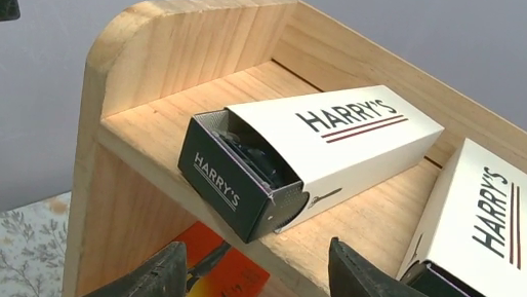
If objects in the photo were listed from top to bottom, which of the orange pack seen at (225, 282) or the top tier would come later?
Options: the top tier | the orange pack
the orange pack
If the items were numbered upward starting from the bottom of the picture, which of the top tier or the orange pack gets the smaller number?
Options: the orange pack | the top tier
the orange pack
